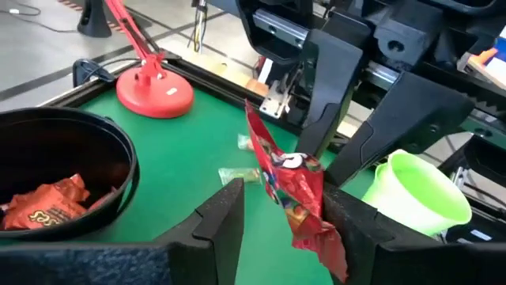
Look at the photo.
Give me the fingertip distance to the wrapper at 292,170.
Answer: Distance is 1.5 centimeters.
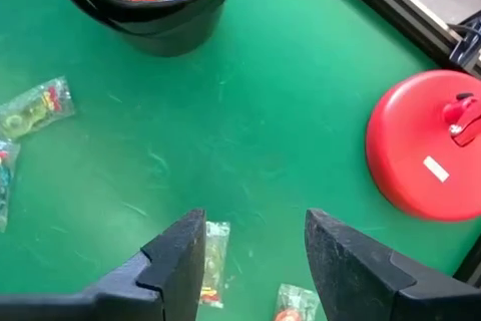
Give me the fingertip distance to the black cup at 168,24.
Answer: Distance is 16.7 centimeters.
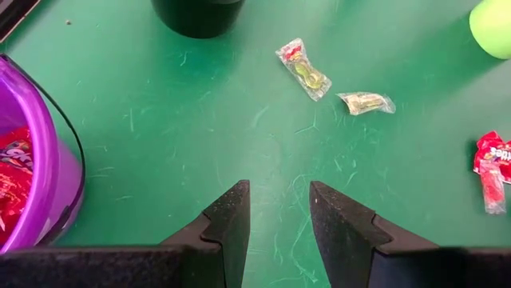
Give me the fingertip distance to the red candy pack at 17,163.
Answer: Distance is 23.5 centimeters.
